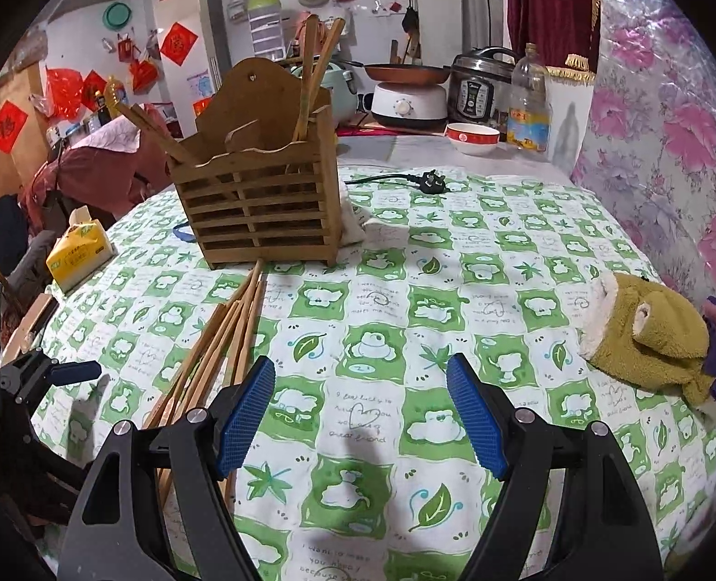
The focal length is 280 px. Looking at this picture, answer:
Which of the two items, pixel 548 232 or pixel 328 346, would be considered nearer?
pixel 328 346

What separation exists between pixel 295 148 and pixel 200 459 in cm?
19.8

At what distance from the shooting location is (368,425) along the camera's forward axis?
147 millimetres

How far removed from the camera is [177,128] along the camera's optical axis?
1971 millimetres

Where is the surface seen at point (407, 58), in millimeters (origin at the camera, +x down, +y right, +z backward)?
(-1757, 370, -1567)

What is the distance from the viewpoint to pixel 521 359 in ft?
0.544

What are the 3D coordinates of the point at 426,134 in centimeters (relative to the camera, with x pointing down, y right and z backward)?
(-43.6, 19.0, -68.4)

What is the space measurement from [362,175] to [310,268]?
24.1cm

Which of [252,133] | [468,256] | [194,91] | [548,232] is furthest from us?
[194,91]

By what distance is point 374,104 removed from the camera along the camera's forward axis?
0.692 meters

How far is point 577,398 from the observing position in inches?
5.32

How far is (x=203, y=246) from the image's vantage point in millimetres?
257

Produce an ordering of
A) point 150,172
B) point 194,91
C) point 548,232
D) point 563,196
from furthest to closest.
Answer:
point 194,91
point 150,172
point 563,196
point 548,232

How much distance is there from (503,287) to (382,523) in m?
0.198

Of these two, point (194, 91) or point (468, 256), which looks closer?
point (468, 256)

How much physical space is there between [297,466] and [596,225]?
44.6 centimetres

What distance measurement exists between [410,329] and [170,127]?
3.067 m

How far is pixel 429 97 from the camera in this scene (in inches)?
24.16

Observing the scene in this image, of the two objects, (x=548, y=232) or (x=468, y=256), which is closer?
(x=468, y=256)

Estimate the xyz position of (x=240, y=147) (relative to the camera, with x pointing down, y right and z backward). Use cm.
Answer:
(-11.7, -9.7, -19.5)

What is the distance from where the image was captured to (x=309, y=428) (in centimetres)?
14.8

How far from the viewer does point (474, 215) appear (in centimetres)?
31.0

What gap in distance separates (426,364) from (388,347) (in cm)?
2.8
